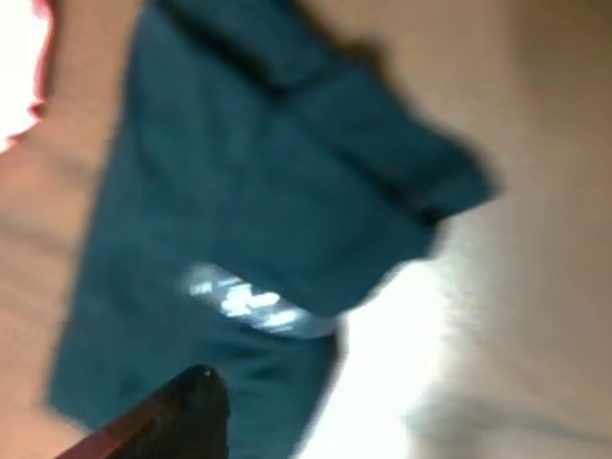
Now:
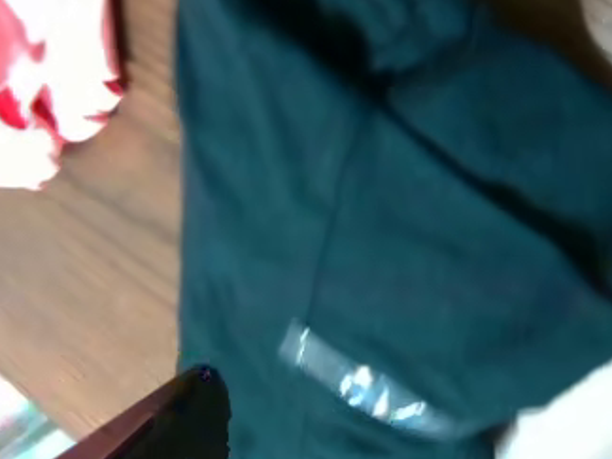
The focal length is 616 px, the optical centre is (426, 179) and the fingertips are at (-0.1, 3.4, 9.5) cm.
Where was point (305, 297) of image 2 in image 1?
[210, 237]
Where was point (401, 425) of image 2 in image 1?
[274, 329]
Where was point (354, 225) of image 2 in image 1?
[256, 178]
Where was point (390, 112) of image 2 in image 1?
[287, 106]
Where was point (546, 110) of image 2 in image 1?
[372, 114]
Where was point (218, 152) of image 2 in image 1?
[154, 138]
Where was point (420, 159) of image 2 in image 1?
[305, 135]
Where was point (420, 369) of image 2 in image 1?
[292, 279]
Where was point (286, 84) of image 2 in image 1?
[219, 86]
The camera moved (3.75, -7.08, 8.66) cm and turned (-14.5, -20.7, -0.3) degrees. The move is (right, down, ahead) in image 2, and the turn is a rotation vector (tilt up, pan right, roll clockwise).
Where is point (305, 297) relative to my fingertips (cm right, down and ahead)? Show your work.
Match in image 1: (210, 237)
Lens distortion: small
With the camera's turn undone = (210, 237) rotated by (14.5, 20.7, 0.3) degrees = (441, 79)
Parallax in y = 79 − 297 = -218 px
Pixels from centre = 79 − 179 = -100 px
Depth = (focal length × move down − pixels from centre × move ahead) / parallax = (616 × (-7.08) − (-100) × 8.66) / (-218) = (-4361.28 − (-866)) / (-218) = -3495.28 / (-218) = 16.0 cm
Right of the camera = (x − centre x) × depth / focal length = (305 − 426) × 16.0 / 616 = -3.1 cm
Down from the camera = (y − centre y) × depth / focal length = (297 − 179) × 16.0 / 616 = 3.1 cm
Offset = (right, down, depth) − fingertips = (-3.1, 3.1, 16.0) − (-0.1, 3.4, 9.5) = (-3.0, -0.3, 6.5) cm
Would the fingertips close on that exact spot? no
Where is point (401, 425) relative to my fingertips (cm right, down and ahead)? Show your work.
Match in image 1: (274, 329)
Lens distortion: small
With the camera's turn undone = (274, 329) rotated by (14.5, 20.7, 0.3) degrees = (502, 167)
Parallax in y = 167 − 425 = -258 px
Pixels from centre = 167 − 179 = -12 px
Depth = (focal length × move down − pixels from centre × move ahead) / parallax = (616 × (-7.08) − (-12) × 8.66) / (-258) = (-4361.28 − (-103.92)) / (-258) = -4257.36 / (-258) = 16.5 cm
Right of the camera = (x − centre x) × depth / focal length = (401 − 426) × 16.5 / 616 = -0.7 cm
Down from the camera = (y − centre y) × depth / focal length = (425 − 179) × 16.5 / 616 = 6.6 cm
Offset = (right, down, depth) − fingertips = (-0.7, 6.6, 16.5) − (-0.1, 3.4, 9.5) = (-0.6, 3.2, 7.0) cm
Would the fingertips close on that exact spot? no
